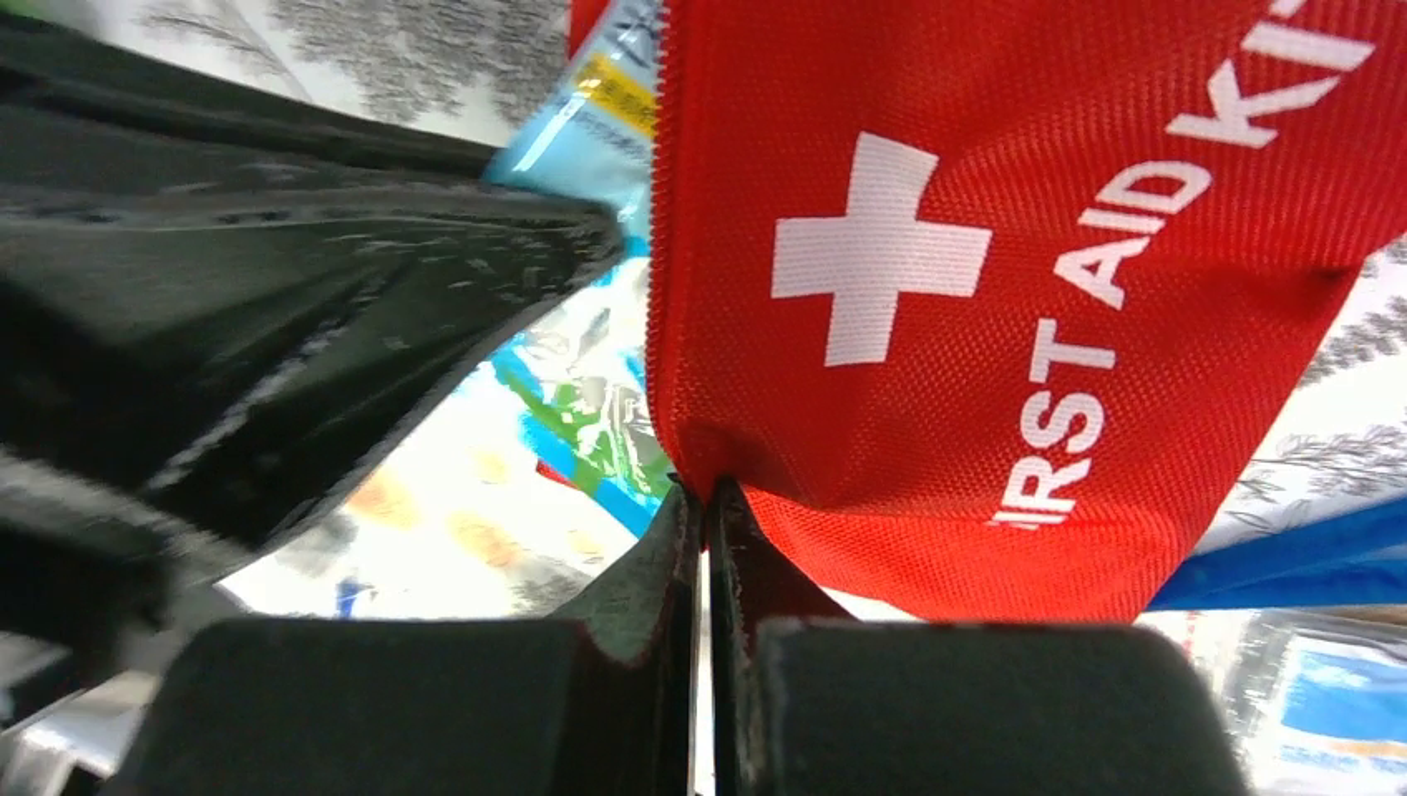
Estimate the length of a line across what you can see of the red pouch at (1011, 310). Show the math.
Physical size ≈ 10.7 cm
Endpoints: (651, 310), (1338, 310)
Size in the image = 1338 − 651 = 687 px
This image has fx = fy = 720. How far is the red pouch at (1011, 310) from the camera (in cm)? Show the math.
Depth = focal length × physical size / size in the image = 720 × 10.7 / 687 = 11.2 cm
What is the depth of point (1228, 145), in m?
0.100
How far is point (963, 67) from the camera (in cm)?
9.9
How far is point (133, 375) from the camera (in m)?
0.097
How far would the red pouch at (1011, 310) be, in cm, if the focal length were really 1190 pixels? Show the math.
Depth = focal length × physical size / size in the image = 1190 × 10.7 / 687 = 18.5 cm
